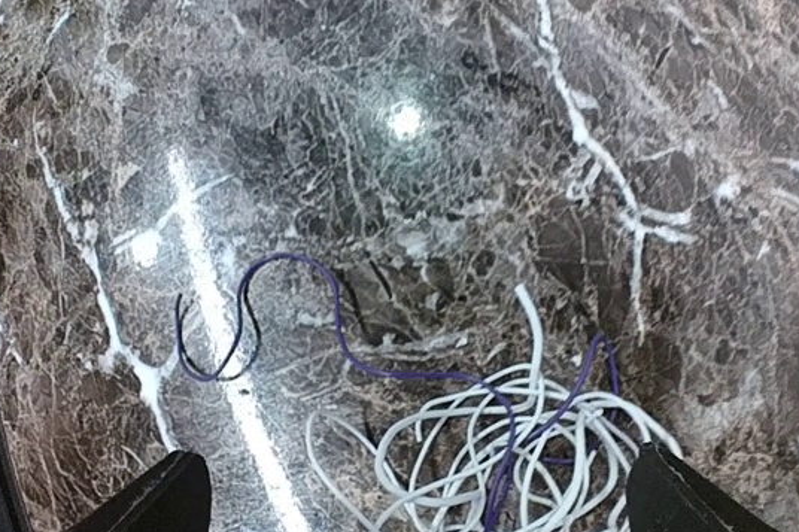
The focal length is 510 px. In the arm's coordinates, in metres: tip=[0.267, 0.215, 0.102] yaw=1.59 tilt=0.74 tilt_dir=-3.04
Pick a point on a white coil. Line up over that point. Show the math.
White coil: pixel (565, 531)
Going straight down, the gripper lands at: (439, 436)
Offset right in the picture ≈ 0.047 m
Offset up in the picture ≈ -0.040 m
Picture right, in the arm's axes = (cos(yaw), sin(yaw)) = (cos(1.59), sin(1.59)) = (-0.019, 1.000)
Picture up, in the arm's axes = (-sin(yaw), cos(yaw)) = (-1.000, -0.019)
Move = offset right · picture right + offset up · picture up = 0.047 · (-0.019, 1.000) + (-0.040) · (-1.000, -0.019) = (0.039, 0.048) m
New position = tip + move = (0.267, 0.215) + (0.039, 0.048) = (0.306, 0.263) m
Length of the move = √(0.039² + 0.048²) = 0.062 m
Lined up to begin with (within 0.02 m)? 0.062 ≥ 0.02, so no
